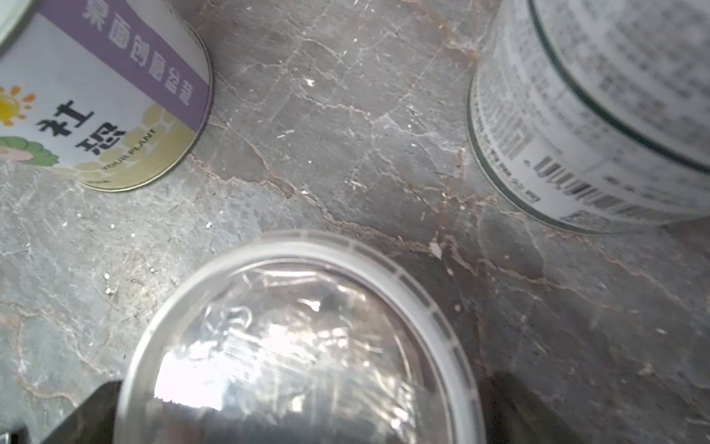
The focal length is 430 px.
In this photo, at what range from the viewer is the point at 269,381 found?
0.085m

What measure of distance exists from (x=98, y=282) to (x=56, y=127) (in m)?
0.070

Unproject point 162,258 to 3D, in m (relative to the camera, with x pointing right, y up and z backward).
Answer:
(-0.072, -0.012, -0.155)

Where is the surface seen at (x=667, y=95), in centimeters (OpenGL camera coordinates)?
(4.4, 1.7, -6.5)

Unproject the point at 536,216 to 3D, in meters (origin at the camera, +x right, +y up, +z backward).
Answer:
(0.055, 0.003, -0.143)

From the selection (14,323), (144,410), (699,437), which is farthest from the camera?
(14,323)

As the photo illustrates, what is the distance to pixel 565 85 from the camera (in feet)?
0.264

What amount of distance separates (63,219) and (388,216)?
0.127m

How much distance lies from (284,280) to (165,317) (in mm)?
25

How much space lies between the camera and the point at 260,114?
0.520 feet

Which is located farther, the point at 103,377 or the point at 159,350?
the point at 103,377

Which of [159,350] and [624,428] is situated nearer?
[159,350]

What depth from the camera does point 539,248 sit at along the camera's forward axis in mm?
145

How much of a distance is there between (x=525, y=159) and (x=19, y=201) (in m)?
0.187

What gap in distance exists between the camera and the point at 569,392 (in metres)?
0.140

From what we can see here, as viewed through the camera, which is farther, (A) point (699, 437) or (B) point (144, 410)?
(A) point (699, 437)

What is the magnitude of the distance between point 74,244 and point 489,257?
5.98 inches

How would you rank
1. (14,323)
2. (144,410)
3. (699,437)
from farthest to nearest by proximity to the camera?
(14,323), (699,437), (144,410)

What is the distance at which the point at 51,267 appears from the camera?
15.8 centimetres

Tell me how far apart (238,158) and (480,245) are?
0.292 ft

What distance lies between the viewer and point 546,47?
8.0 cm

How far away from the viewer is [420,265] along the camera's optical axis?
0.148 meters

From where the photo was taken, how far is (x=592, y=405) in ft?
0.458
